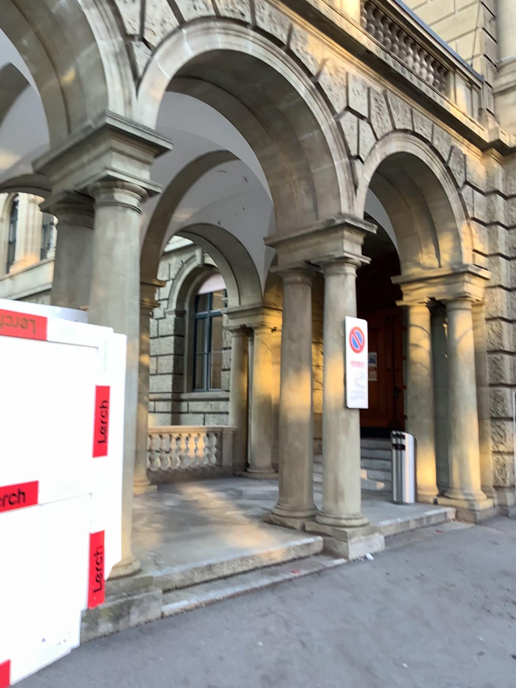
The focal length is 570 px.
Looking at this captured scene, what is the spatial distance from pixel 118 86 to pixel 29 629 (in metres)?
3.92

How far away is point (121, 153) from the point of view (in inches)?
177

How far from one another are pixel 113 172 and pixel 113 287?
3.00 feet

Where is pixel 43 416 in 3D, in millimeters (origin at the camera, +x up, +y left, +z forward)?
(-495, 1322, 3533)

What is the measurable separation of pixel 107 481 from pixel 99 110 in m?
2.88

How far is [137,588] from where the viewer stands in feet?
13.7

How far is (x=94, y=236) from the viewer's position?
177 inches

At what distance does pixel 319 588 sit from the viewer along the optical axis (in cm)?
482

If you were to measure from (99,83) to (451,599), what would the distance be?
16.4 feet

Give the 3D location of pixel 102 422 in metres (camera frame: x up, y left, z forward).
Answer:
(-0.60, 1.08, 4.00)

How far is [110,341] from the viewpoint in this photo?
13.4 ft

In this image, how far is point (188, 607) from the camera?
14.2 feet

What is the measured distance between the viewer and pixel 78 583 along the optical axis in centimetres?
380

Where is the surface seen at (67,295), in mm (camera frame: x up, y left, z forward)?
(342, 1589, 4789)

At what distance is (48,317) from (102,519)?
1466 millimetres

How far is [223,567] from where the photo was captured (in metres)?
4.86

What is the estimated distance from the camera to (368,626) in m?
4.05
